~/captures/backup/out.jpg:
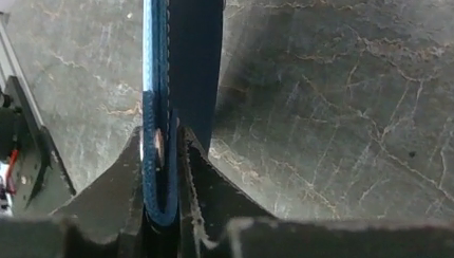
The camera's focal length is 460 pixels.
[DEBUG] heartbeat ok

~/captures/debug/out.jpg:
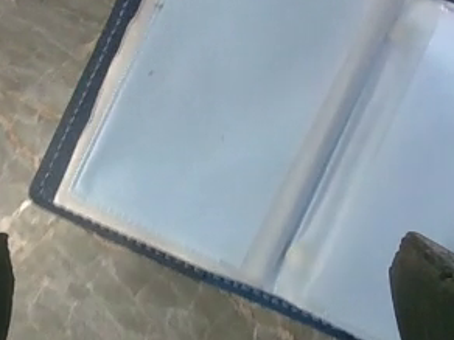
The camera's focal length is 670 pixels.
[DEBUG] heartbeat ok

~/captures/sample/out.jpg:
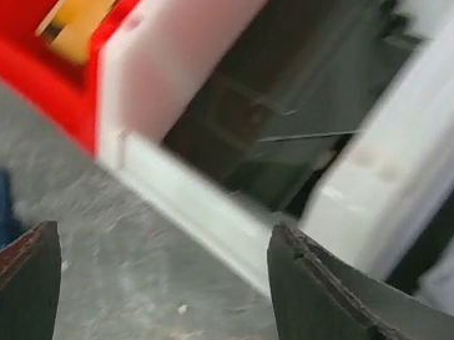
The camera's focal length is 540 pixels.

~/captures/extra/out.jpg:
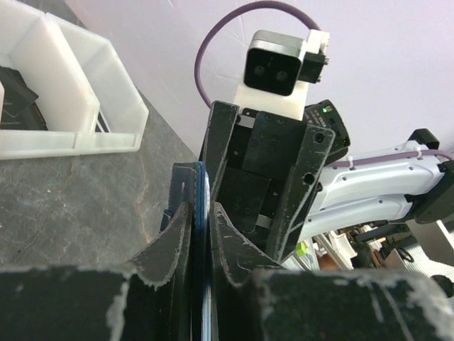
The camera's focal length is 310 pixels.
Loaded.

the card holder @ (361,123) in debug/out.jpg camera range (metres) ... 0.19
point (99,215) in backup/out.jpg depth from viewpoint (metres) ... 0.08
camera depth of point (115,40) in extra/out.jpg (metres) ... 0.66
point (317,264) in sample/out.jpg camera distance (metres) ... 0.11
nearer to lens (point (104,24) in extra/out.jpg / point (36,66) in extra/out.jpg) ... point (36,66) in extra/out.jpg
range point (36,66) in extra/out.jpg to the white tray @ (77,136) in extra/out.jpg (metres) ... 0.11
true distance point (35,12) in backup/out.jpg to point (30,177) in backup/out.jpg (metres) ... 0.23
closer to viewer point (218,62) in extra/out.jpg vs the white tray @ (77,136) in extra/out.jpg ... white tray @ (77,136) in extra/out.jpg
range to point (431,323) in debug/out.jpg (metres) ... 0.12
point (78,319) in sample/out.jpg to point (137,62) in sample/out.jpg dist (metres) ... 0.14
